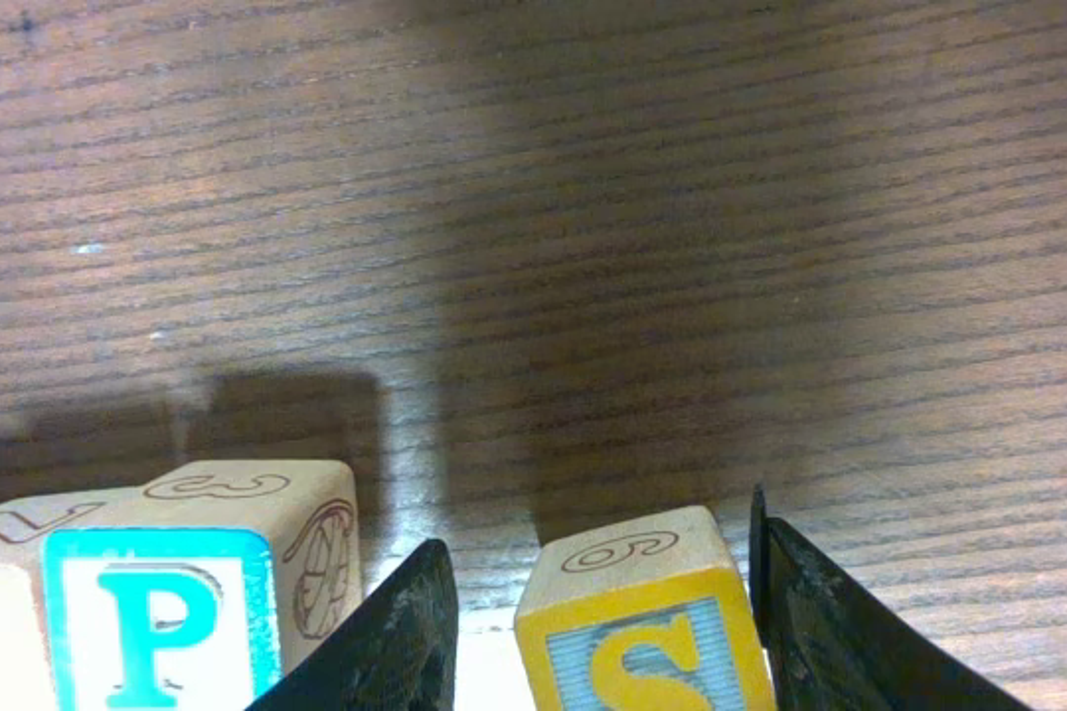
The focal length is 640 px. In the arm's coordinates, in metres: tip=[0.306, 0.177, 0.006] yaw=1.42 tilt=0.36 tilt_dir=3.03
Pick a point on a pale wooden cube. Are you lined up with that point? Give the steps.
Pale wooden cube: at (6, 678)
Going straight down, the gripper lands at: (584, 587)
Offset right in the image ≈ -0.075 m
Offset up in the image ≈ -0.007 m
Image right, in the arm's axes = (cos(yaw), sin(yaw)) = (cos(1.42), sin(1.42)) = (0.150, 0.989)
Image up, in the arm's axes = (-sin(yaw), cos(yaw)) = (-0.989, 0.150)
Move = offset right × image right + offset up × image up = -0.075 × (0.150, 0.989) + (-0.007) × (-0.989, 0.150) = (-0.004, -0.075) m
Goal = tip + move = (0.306, 0.177) + (-0.004, -0.075) = (0.302, 0.102) m
Length of the move = √((-0.004)² + (-0.075)²) = 0.075 m
Lined up (within 0.02 m)? 0.075 ≥ 0.02, so no
